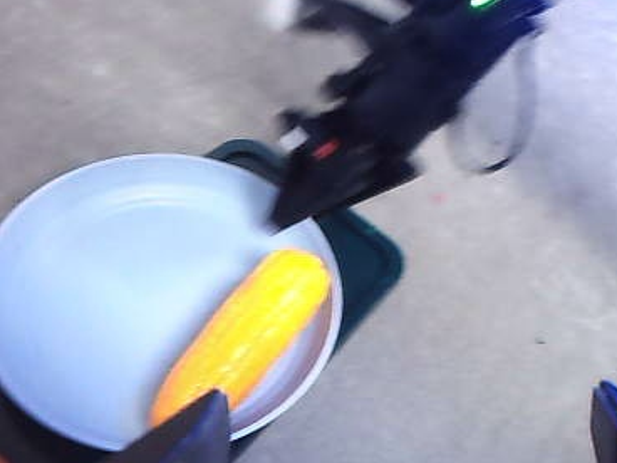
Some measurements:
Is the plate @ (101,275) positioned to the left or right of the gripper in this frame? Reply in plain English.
With respect to the fingers, the plate is located on the left.
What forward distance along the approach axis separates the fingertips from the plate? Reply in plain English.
Counting only the direction the gripper points, the plate is ahead of the jaw tips by 33.1 cm.
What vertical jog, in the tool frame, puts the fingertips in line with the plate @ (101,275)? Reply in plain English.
The TCP, moving up or down in the end effector's frame to center on the plate @ (101,275), needs to go 12.7 cm down.
